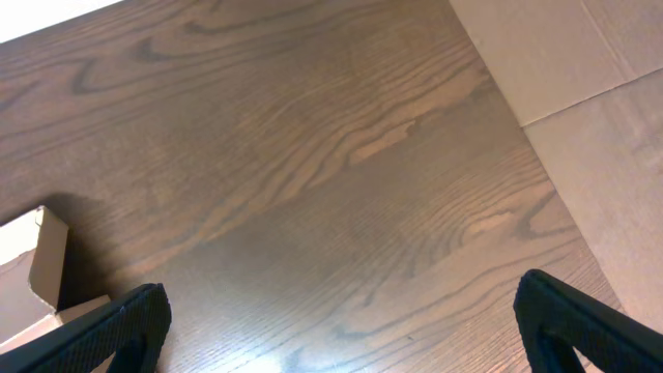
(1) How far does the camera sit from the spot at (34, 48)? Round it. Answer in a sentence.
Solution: The camera is separated from the spot at (34, 48) by 44 cm.
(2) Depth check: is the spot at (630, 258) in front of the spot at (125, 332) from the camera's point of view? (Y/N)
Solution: N.
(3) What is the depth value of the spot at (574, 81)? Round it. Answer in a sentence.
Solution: From the look of it, the spot at (574, 81) is 44 cm from the camera.
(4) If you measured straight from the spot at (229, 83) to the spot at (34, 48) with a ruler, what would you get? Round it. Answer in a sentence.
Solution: distance from the spot at (229, 83) to the spot at (34, 48) is roughly 25 cm
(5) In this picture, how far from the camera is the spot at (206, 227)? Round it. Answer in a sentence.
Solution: Seen from the camera, the spot at (206, 227) lies at a depth of 44 cm.
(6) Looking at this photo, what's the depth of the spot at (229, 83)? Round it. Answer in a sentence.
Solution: The spot at (229, 83) sits 47 cm from the camera.
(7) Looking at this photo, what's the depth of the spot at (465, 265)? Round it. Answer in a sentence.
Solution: Seen from the camera, the spot at (465, 265) lies at a depth of 49 cm.
